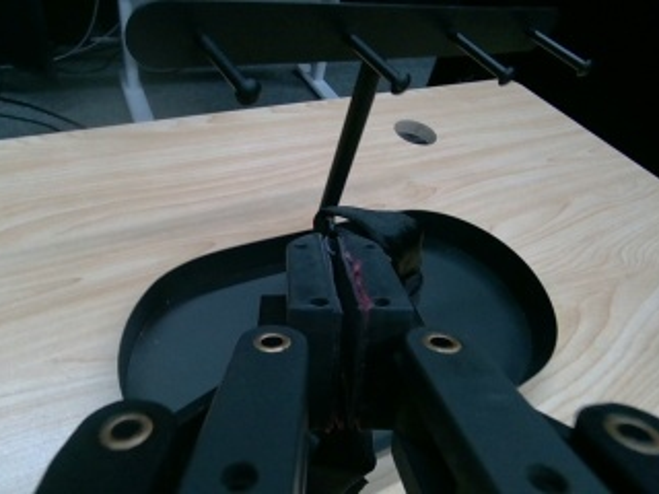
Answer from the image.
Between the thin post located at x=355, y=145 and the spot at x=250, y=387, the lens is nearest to the spot at x=250, y=387.
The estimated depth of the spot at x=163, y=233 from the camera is 13.2 inches.
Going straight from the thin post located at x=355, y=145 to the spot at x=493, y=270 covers 7.3 inches.
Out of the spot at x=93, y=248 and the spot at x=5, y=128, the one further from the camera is the spot at x=5, y=128.
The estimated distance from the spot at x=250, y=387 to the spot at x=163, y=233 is 11.8 inches.
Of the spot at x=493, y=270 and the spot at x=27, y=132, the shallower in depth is the spot at x=493, y=270.
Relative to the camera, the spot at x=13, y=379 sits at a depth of 9.3 inches.
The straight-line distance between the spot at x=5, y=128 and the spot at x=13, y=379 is 55.1 inches.
